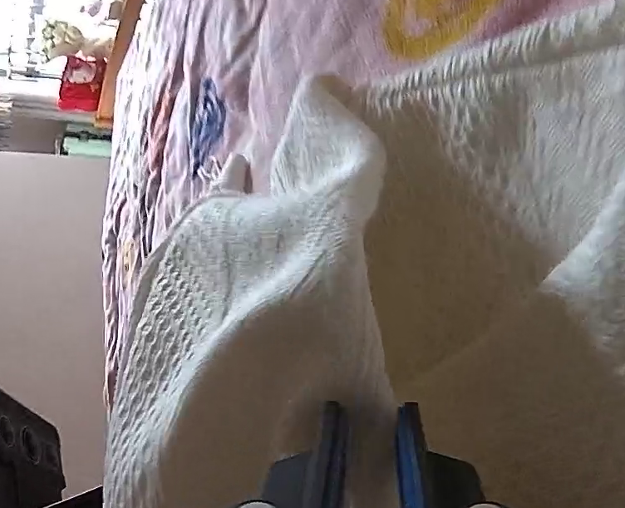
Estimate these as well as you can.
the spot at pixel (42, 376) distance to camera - 1696 millimetres.
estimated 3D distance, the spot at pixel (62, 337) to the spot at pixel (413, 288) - 1904 millimetres.
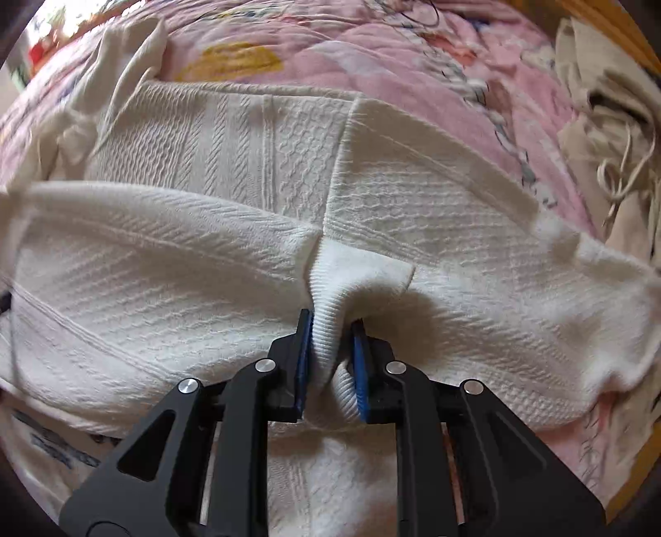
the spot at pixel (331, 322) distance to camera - 103 millimetres.
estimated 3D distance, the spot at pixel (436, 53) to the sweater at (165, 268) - 410 millimetres.
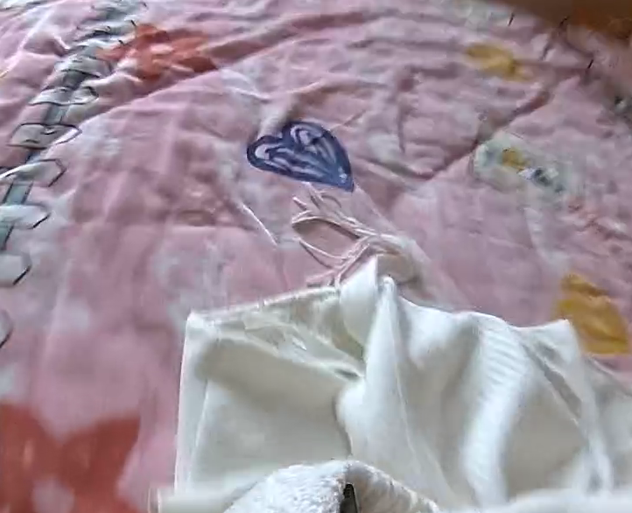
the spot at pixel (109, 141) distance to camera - 510 millimetres.
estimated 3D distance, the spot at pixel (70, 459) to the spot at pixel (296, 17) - 686 millimetres.
